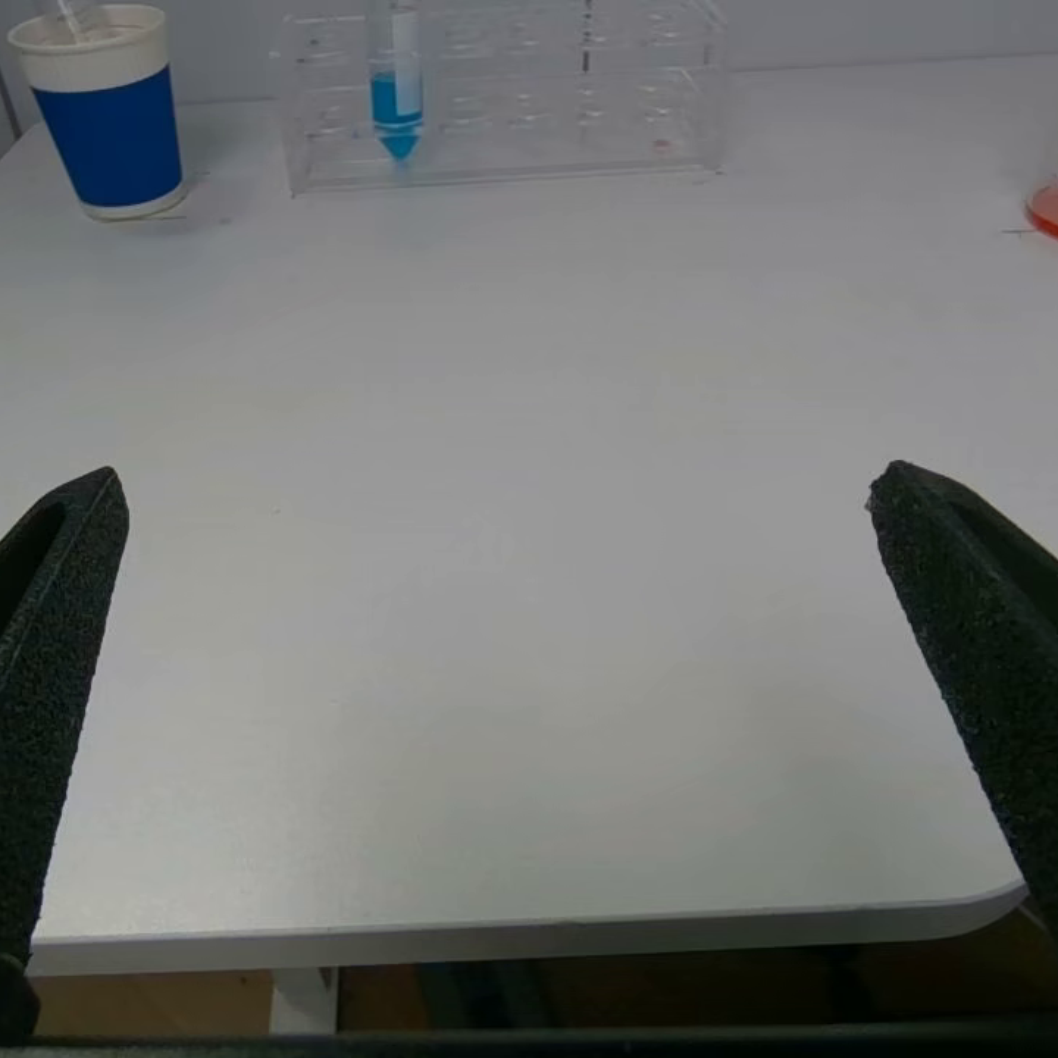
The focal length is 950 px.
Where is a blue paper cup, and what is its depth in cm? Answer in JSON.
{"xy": [96, 78], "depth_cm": 46.5}
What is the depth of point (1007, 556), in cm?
9.9
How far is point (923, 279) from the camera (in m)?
0.416
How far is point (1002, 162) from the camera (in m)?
0.507
